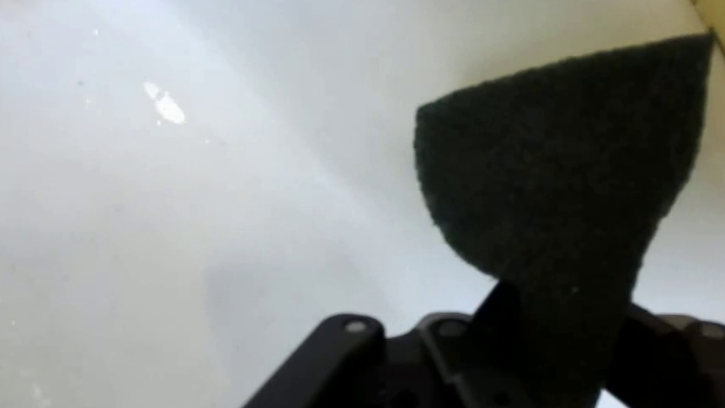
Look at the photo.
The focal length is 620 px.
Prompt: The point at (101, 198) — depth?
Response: 25 cm

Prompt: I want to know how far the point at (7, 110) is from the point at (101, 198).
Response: 4 cm

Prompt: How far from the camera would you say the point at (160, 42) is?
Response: 26 cm

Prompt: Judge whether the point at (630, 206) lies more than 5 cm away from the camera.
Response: Yep

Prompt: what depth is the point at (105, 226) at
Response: 25 cm

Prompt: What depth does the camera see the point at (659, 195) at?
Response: 11 cm

